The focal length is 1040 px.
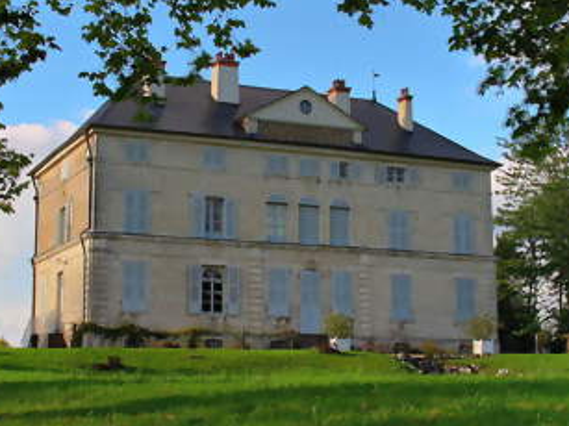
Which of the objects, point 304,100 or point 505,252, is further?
point 505,252

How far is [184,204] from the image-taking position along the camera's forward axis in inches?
1510

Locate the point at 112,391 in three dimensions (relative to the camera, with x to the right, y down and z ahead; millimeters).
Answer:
(-1961, 2038, 11728)

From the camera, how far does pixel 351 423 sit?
7958 mm

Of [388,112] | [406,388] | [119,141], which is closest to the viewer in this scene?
[406,388]

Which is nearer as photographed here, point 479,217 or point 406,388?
point 406,388

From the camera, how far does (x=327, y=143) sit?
135ft

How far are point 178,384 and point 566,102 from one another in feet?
19.6

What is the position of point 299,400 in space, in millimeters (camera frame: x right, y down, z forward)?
(131, 1725, 9603)

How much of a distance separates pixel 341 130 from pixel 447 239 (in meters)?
6.18

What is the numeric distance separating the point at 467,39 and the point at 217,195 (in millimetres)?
28949

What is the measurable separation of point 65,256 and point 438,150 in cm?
1584

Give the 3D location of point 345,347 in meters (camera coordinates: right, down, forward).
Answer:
(2.21, 4.90, 38.36)

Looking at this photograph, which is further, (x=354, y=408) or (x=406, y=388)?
(x=406, y=388)

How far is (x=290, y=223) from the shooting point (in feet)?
131

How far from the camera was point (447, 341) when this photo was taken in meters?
41.9

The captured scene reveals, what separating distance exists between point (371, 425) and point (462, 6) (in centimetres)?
463

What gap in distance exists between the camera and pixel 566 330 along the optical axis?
161ft

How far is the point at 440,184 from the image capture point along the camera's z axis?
42.8 metres

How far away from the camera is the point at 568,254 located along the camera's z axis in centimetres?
4867

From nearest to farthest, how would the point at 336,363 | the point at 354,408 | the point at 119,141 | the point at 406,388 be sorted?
the point at 354,408 → the point at 406,388 → the point at 336,363 → the point at 119,141

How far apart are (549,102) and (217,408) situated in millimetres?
4288

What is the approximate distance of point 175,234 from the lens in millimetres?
38103
